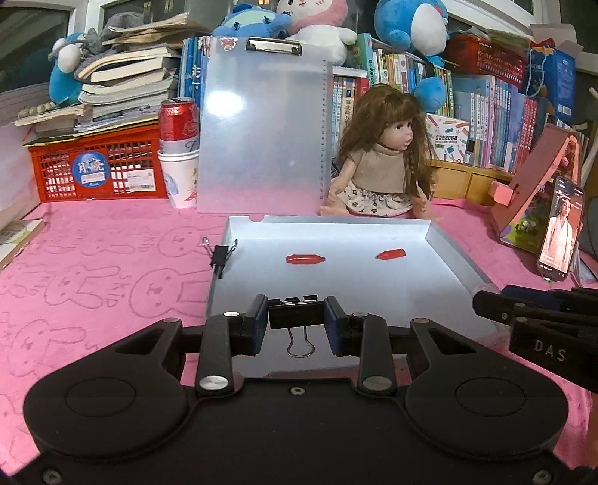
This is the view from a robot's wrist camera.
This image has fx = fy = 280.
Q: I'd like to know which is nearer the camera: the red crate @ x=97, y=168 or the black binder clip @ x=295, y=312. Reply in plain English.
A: The black binder clip sits closer.
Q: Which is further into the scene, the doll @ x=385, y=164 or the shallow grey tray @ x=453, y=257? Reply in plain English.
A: The doll is further.
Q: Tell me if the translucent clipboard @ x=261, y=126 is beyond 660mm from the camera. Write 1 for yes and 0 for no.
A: 0
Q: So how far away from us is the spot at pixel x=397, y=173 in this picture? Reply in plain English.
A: Depth: 453mm.
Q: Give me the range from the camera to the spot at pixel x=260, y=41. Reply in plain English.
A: The camera is 400mm from the spot at pixel x=260, y=41.
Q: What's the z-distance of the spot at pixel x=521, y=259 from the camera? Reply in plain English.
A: It's about 372mm away.
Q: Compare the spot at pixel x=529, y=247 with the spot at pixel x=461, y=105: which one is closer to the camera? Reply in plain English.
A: The spot at pixel x=529, y=247 is closer to the camera.
